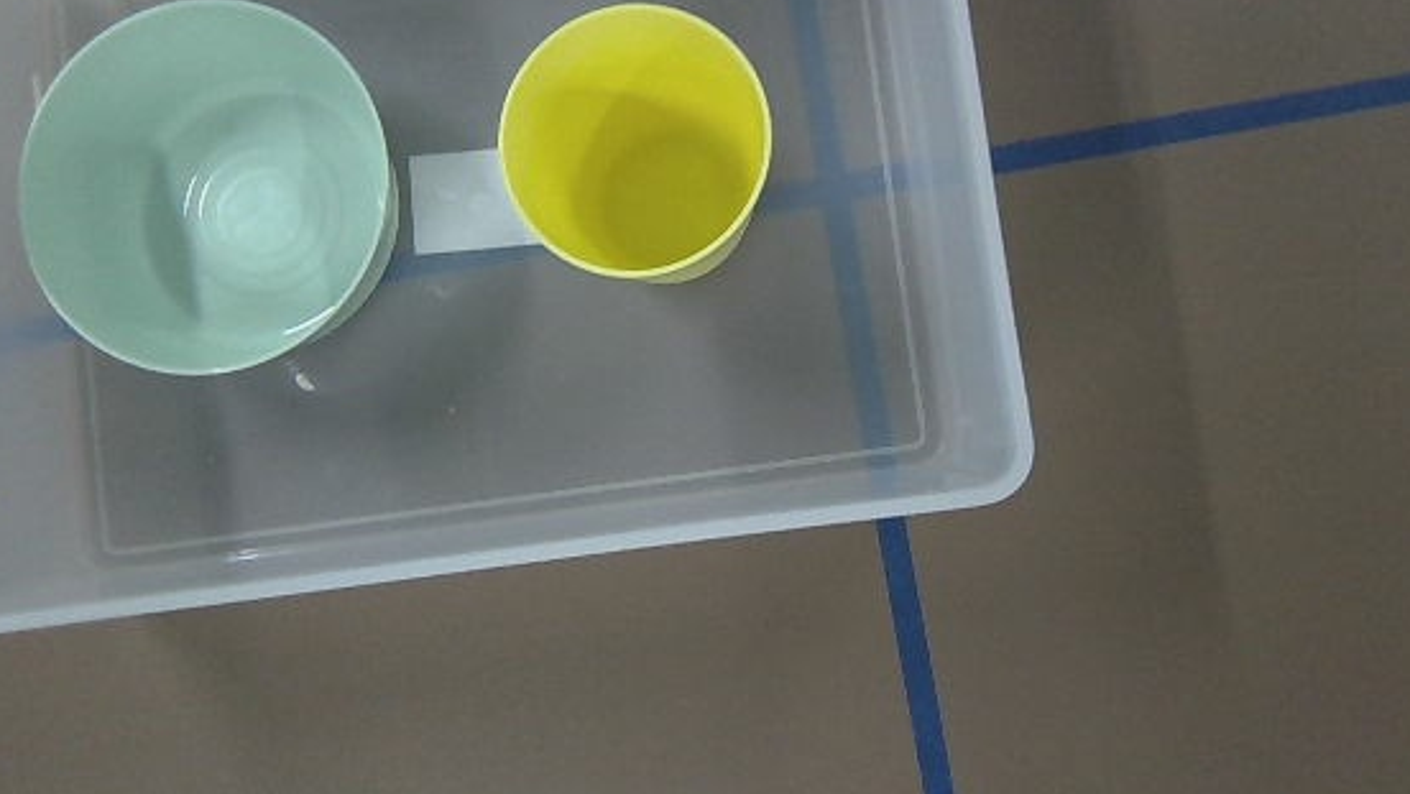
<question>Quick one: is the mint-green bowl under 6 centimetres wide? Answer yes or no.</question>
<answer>no</answer>
